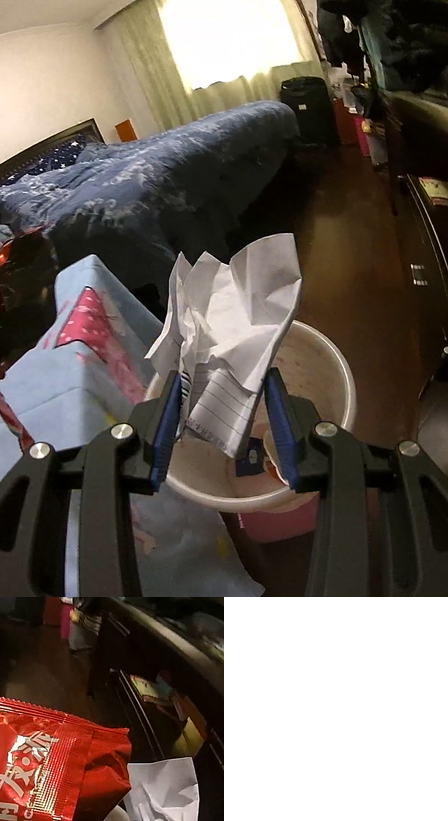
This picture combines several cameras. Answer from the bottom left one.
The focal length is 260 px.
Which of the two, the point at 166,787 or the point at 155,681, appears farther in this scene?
the point at 155,681

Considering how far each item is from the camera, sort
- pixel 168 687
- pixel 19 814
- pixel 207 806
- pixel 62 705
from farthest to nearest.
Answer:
pixel 62 705 > pixel 168 687 > pixel 207 806 > pixel 19 814

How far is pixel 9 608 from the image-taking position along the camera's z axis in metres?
1.723

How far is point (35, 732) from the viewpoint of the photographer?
9.6 centimetres

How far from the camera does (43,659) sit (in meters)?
1.860

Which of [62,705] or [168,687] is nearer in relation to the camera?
[168,687]

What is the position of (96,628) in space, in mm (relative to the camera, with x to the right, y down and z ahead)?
(-83, -582, 1789)

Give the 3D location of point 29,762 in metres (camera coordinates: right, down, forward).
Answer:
(-0.030, 0.019, 0.087)

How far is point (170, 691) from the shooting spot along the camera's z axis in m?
0.937

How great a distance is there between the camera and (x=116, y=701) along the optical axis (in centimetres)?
102.7

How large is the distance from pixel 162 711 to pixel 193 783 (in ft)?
2.090

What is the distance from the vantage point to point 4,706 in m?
0.102

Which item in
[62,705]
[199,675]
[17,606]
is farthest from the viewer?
[17,606]

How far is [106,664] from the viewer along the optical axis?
1.204 meters

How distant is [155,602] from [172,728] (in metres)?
0.400

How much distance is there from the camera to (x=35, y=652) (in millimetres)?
1958

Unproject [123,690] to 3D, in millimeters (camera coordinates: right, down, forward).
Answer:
(44, -70, 955)

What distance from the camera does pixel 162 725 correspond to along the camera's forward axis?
30.00 inches

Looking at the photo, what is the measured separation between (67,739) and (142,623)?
2.667ft

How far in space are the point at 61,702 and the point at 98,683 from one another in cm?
24.9

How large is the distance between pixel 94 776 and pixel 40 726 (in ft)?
0.098

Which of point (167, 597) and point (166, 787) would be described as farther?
point (167, 597)

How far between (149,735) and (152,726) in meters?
0.034
